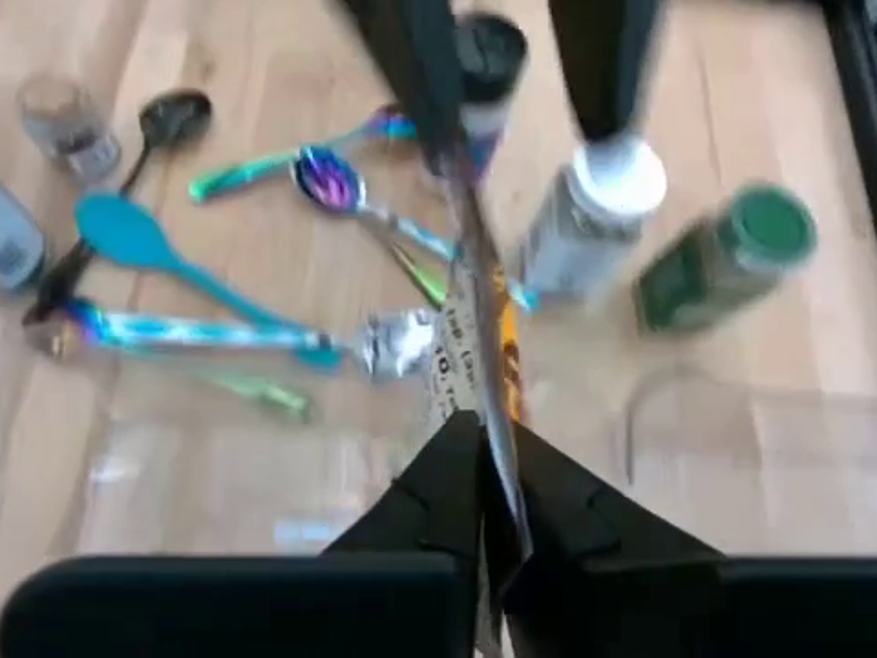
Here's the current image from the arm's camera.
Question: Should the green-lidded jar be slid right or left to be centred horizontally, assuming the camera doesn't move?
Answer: left

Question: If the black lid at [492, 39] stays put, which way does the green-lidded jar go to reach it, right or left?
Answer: left

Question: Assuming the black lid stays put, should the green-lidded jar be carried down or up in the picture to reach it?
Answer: up

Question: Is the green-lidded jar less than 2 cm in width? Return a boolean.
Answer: false

